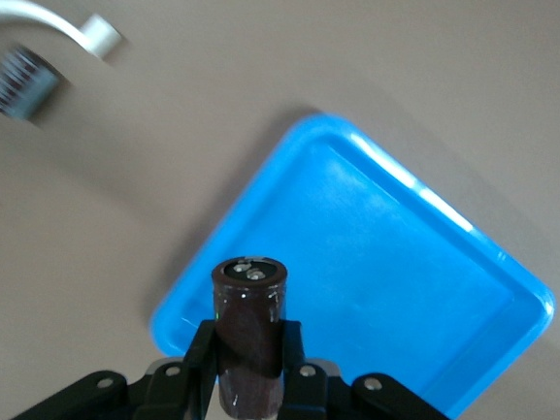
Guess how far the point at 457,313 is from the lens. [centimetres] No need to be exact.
From the viewpoint of this photo, the point at 457,313 is 40cm away.
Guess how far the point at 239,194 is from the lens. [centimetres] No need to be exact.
From the viewpoint of this photo, the point at 239,194 is 34cm away.
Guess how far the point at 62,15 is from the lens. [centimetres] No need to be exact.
From the viewpoint of this photo, the point at 62,15 is 28cm away.
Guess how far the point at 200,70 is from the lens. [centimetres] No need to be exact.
From the viewpoint of this photo, the point at 200,70 is 31cm away.
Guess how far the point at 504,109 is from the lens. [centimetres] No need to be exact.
From the viewpoint of this photo, the point at 504,109 is 34cm away.
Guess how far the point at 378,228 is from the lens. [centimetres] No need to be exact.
From the viewpoint of this photo, the point at 378,228 is 36cm away.
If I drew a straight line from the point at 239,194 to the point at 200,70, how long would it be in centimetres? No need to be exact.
The point at 239,194 and the point at 200,70 are 11cm apart.
